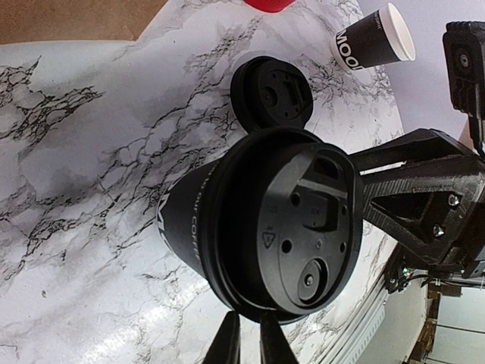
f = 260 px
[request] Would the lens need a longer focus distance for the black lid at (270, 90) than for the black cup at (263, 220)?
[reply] Yes.
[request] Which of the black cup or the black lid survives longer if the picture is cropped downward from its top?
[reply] The black cup.
